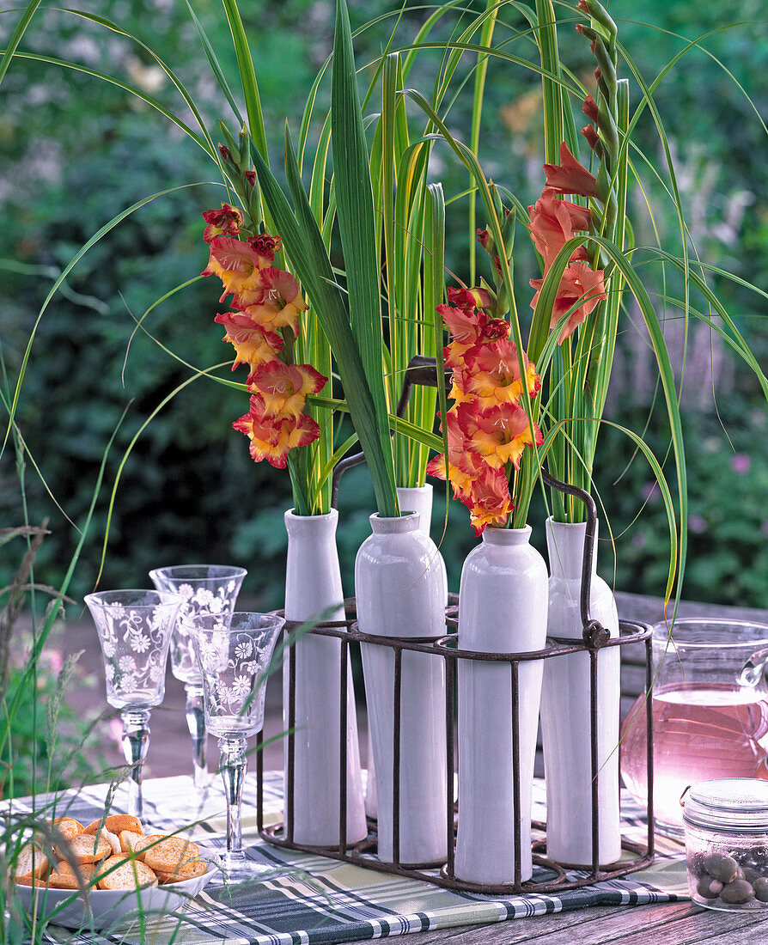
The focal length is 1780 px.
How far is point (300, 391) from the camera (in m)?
1.266
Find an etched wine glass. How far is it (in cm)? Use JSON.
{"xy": [235, 708], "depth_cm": 122.7}
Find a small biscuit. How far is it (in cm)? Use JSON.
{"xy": [170, 854], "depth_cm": 120.9}
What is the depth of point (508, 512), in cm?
120.4
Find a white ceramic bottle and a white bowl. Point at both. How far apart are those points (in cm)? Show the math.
White ceramic bottle: pixel (489, 704), depth: about 120.4 cm
White bowl: pixel (109, 903), depth: about 116.0 cm
Difference across the image: about 27.9 cm
Depth difference = 120.4 - 116.0 = 4.4 cm
Straight-line distance = sqrt(difference across the image^2 + depth difference^2) = sqrt(27.9^2 + 4.4^2) = 28.2 cm
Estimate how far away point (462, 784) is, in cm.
121.9
